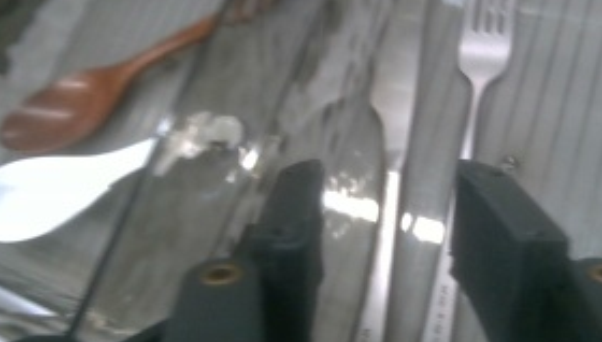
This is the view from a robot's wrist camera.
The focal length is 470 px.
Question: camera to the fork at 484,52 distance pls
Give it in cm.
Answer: 21.5cm

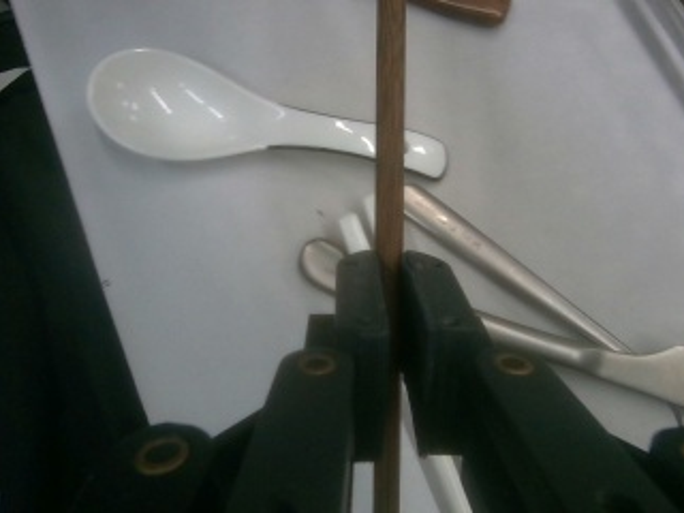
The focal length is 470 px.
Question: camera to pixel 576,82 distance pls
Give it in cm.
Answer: 19.0cm

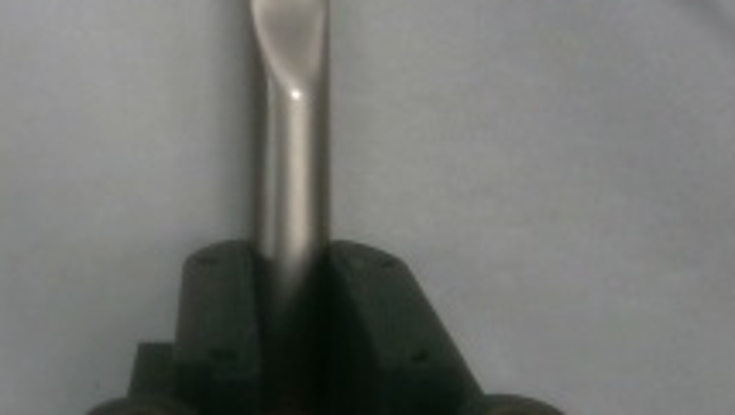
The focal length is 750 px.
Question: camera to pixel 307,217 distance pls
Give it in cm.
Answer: 9.2cm

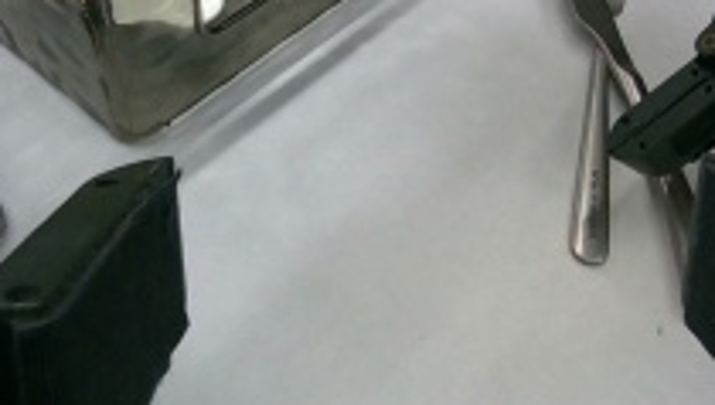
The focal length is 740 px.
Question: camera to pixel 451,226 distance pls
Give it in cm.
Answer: 25.8cm

